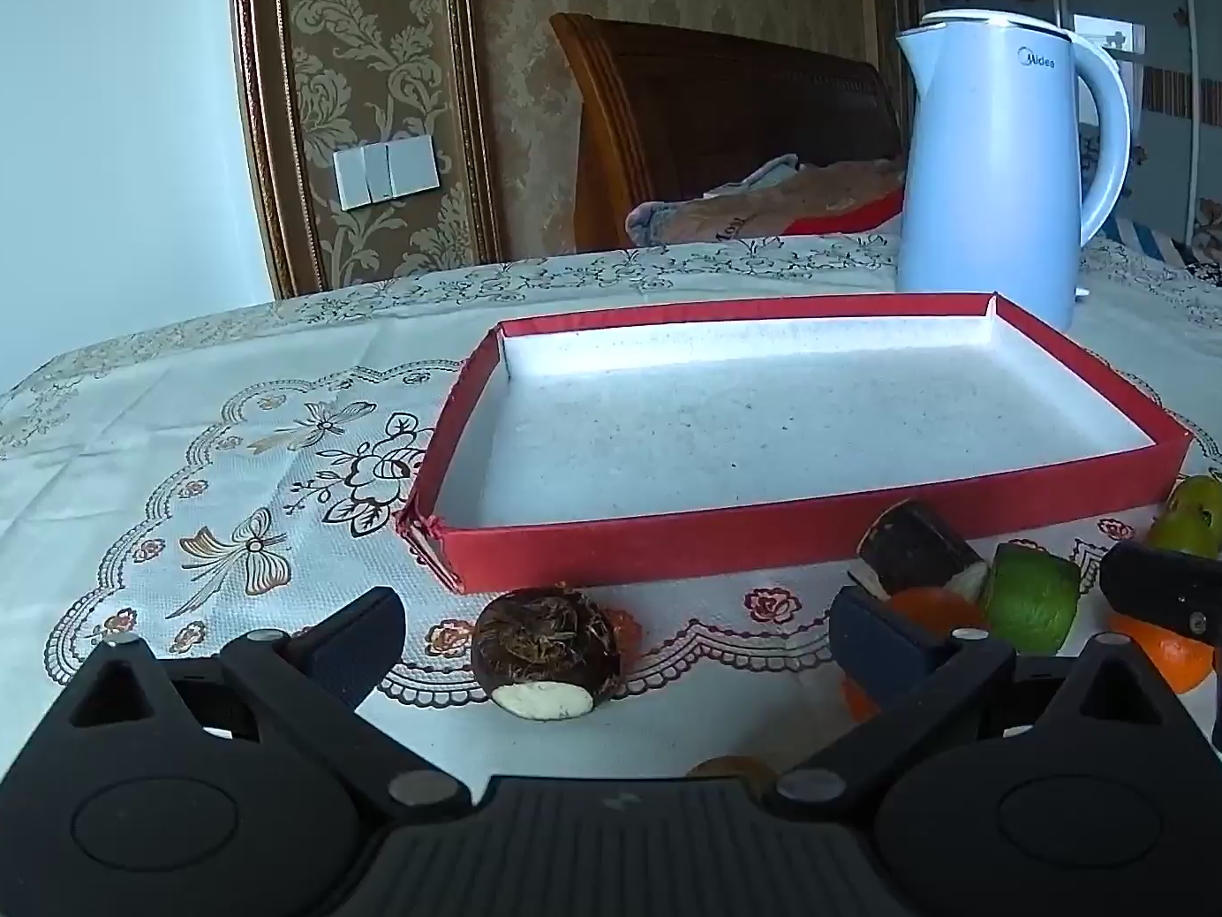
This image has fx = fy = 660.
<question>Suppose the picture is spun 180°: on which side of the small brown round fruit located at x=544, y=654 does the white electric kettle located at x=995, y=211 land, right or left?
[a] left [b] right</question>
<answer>[a] left</answer>
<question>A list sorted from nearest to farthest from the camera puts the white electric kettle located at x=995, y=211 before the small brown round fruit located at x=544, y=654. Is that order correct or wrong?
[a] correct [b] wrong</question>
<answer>[b] wrong</answer>
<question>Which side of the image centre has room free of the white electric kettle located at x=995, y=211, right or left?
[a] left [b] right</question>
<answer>[a] left</answer>
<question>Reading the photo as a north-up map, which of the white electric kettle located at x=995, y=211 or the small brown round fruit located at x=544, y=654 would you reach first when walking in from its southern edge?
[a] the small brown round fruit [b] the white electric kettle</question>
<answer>[a] the small brown round fruit</answer>
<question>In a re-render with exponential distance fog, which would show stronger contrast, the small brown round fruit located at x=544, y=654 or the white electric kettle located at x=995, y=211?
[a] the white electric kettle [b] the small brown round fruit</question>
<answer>[b] the small brown round fruit</answer>
